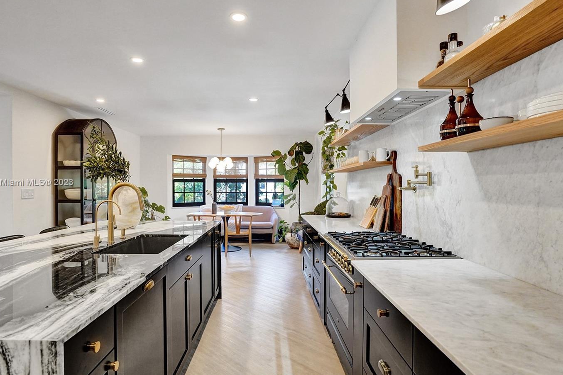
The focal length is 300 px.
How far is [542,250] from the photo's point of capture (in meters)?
1.22

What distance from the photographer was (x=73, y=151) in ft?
14.5

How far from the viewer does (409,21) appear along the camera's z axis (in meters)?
1.72

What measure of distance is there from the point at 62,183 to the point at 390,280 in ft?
16.0

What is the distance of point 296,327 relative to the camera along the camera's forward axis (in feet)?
9.09

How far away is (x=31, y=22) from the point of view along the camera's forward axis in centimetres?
213

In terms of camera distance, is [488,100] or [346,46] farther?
[346,46]

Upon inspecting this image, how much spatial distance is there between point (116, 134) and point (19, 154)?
2545 millimetres

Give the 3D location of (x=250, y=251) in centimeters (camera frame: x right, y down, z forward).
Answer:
(-59, 120, 562)

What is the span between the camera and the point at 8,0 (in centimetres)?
187

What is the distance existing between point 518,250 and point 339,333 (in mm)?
1254

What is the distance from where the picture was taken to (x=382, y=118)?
7.83 feet

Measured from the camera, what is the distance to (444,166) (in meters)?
1.88

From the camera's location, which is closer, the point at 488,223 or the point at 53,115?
the point at 488,223

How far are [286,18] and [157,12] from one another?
901 mm

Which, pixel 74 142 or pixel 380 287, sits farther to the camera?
pixel 74 142

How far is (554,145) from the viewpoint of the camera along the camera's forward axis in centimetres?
116

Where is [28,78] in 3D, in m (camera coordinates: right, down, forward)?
(-2.82, -1.22, 3.25)

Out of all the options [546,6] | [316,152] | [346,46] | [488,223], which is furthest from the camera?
[316,152]

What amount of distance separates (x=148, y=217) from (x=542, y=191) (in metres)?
6.65

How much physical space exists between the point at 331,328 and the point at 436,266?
1.17 m

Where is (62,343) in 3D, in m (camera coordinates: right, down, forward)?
(-0.55, 0.39, 0.74)

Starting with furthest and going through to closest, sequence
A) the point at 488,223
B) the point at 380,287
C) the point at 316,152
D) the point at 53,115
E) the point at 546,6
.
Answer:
the point at 316,152, the point at 53,115, the point at 488,223, the point at 380,287, the point at 546,6
